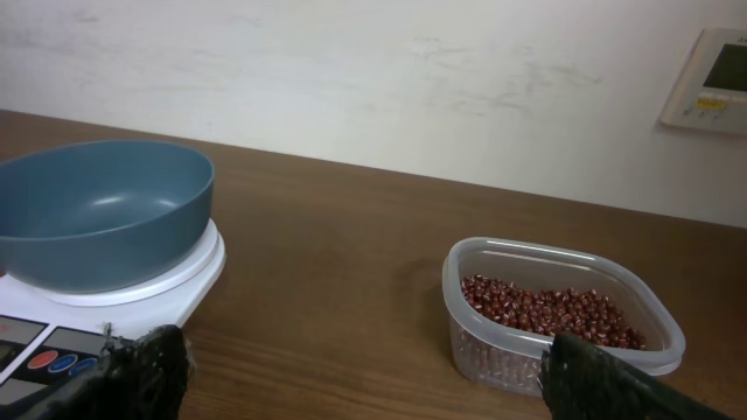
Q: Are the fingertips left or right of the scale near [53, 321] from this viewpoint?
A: right
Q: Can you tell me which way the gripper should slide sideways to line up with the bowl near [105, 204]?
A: left
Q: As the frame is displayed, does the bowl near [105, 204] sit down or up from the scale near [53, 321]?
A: up
